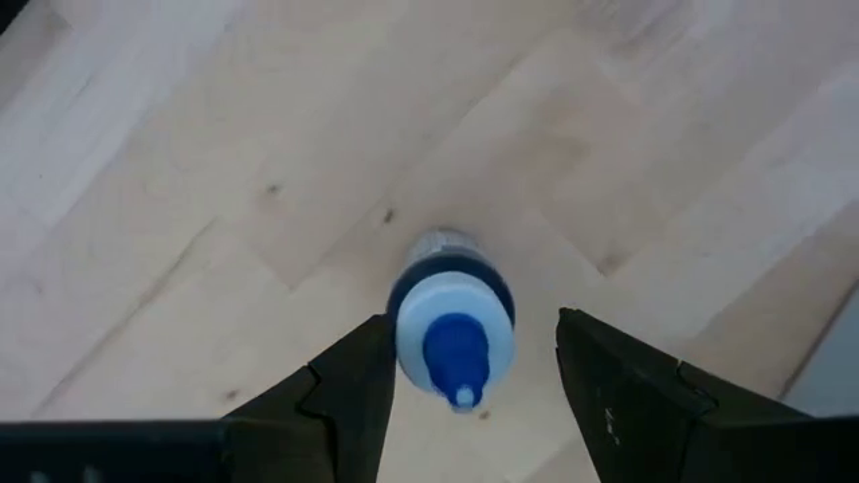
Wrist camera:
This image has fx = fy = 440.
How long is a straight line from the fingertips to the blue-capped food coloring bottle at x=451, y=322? Distance is 9 millimeters.
